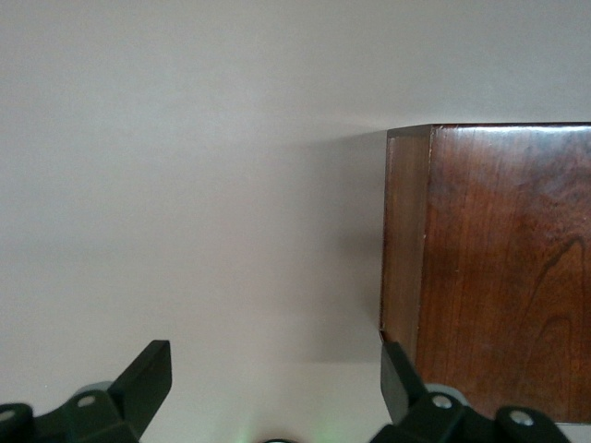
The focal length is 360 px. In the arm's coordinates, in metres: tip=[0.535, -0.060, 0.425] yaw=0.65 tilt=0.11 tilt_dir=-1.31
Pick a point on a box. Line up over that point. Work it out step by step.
Box: at (499, 268)
Spot straight below the gripper: (303, 212)
Offset right in the image ~ 0.214 m
Offset up in the image ~ -0.029 m
Image right, in the arm's axes = (cos(yaw), sin(yaw)) = (cos(0.65), sin(0.65)) = (0.796, 0.605)
Image up, in the arm's axes = (-sin(yaw), cos(yaw)) = (-0.605, 0.796)
Move = offset right * image right + offset up * image up = 0.214 * (0.796, 0.605) + (-0.029) * (-0.605, 0.796) = (0.188, 0.106) m
New position = tip + move = (0.535, -0.060) + (0.188, 0.106) = (0.723, 0.046) m
Length of the move = sqrt(0.188**2 + 0.106**2) = 0.216 m
Lined up already (within 0.02 m)? 0.216 >= 0.02, so no
